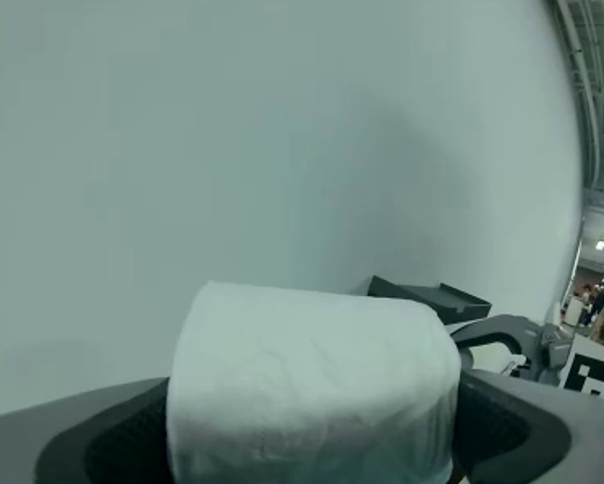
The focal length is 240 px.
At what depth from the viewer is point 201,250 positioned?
0.603 feet

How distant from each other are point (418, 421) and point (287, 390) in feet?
0.151

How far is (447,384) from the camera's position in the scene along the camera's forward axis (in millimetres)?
69

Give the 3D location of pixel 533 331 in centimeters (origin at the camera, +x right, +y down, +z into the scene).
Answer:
(25.2, 9.4, 19.2)

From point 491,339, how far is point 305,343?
27.1 centimetres

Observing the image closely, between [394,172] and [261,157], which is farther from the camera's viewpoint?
[394,172]

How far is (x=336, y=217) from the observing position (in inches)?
9.37

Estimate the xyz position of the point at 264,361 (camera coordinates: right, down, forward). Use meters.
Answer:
(-0.011, 0.035, 0.067)

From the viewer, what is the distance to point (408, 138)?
0.264 m

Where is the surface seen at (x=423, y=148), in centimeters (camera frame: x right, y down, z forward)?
(15.1, -12.1, 27.9)

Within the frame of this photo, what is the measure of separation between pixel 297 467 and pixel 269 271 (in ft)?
0.545

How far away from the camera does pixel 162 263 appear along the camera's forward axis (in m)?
0.171

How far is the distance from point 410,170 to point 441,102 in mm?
119

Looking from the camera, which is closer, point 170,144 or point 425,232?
point 170,144

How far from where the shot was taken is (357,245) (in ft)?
0.848

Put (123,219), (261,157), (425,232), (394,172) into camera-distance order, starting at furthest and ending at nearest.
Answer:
(425,232) > (394,172) > (261,157) > (123,219)

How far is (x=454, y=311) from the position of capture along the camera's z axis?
224 mm

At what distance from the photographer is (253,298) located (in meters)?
0.083

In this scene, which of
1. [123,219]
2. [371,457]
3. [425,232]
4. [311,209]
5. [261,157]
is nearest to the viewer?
[371,457]

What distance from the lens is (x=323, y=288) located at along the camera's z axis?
0.248 meters

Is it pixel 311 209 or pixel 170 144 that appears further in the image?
pixel 311 209

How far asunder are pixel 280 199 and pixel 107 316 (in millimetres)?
168

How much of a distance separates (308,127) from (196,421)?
21.4 centimetres
